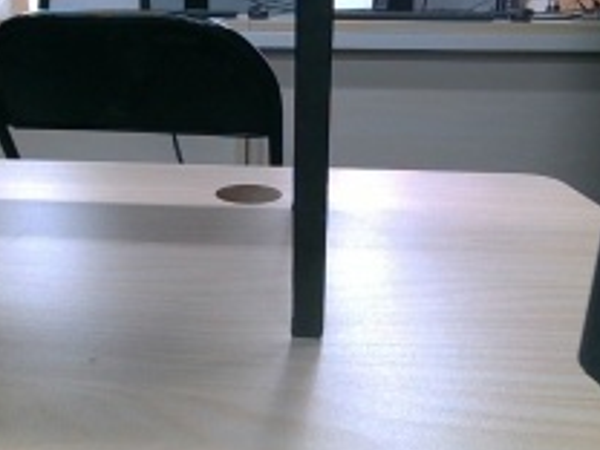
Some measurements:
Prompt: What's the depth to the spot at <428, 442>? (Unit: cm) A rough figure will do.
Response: Approximately 21 cm.

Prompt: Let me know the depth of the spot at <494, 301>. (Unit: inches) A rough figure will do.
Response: Approximately 13 in.

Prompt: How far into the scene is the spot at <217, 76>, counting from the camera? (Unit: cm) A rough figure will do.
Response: Approximately 82 cm.

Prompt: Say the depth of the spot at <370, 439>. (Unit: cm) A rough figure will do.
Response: Approximately 21 cm.

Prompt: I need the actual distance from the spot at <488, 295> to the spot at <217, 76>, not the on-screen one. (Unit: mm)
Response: Approximately 578 mm.

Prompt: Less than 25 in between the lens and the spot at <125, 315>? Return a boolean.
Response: True

